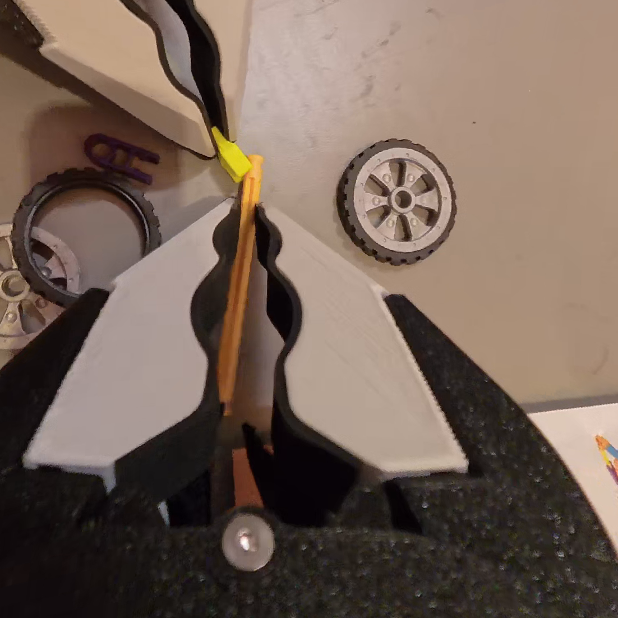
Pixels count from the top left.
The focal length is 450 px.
[request] Which is nearest the camera out of the surface at (502, 514) and the surface at (114, 314)?
[reply] the surface at (502, 514)
[request] What's the z-distance of the surface at (419, 429) from the camera, in centimeters?
[reply] approx. 7.4 cm
[request] How far into the scene is the surface at (431, 566), counting from the camera, in centimeters?
[reply] approx. 5.6 cm
[request] Can you tell how far the surface at (476, 233) is from the camera, in centimeters?
[reply] approx. 18.4 cm
[request] From the surface at (476, 233), how far is the surface at (502, 514), in centimeters?
[reply] approx. 13.8 cm
[request] How far away does the surface at (166, 460) sit from the point where this was shot, in centimeters?
[reply] approx. 6.8 cm
[request] Can you estimate how far the surface at (419, 429) is from the surface at (431, 566), in centimeters?
[reply] approx. 2.1 cm
